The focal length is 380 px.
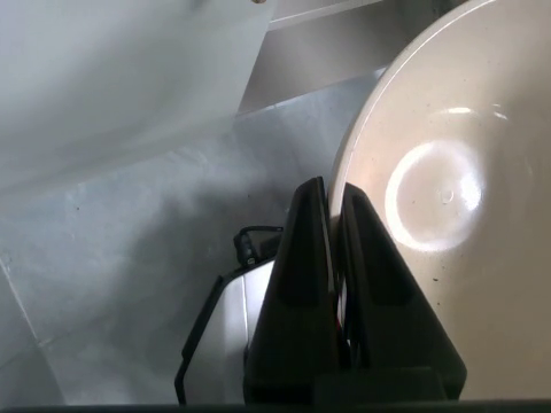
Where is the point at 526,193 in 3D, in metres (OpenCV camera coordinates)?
(0.108, -0.006, 0.152)

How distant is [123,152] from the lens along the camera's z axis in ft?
1.656

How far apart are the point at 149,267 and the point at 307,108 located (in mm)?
427

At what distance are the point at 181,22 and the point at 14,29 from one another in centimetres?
8.9

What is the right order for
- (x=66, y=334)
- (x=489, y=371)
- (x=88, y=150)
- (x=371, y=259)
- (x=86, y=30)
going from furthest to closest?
(x=66, y=334) → (x=88, y=150) → (x=86, y=30) → (x=489, y=371) → (x=371, y=259)

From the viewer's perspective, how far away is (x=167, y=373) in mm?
731

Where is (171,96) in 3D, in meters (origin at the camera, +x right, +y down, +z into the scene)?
(-0.098, -0.104, 0.365)

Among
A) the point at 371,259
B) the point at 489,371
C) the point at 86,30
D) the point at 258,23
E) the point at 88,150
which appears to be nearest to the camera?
the point at 371,259

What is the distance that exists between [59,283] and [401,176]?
0.664 m

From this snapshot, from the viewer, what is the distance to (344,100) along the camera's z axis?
76.6cm

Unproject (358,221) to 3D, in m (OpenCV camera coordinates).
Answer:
(0.021, 0.004, 0.094)

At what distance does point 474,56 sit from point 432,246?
3.01 inches

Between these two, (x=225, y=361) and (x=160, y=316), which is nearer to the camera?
(x=225, y=361)

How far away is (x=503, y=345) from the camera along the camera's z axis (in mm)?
143

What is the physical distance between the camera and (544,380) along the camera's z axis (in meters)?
0.131

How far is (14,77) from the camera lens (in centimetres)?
22.5

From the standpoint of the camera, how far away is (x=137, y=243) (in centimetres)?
68.4

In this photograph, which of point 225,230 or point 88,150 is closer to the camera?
point 88,150

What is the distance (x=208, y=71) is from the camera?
1.112 ft

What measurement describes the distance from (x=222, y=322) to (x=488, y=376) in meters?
0.370

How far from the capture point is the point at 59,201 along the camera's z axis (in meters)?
0.638

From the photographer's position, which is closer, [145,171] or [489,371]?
[489,371]

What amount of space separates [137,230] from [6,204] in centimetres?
19.9
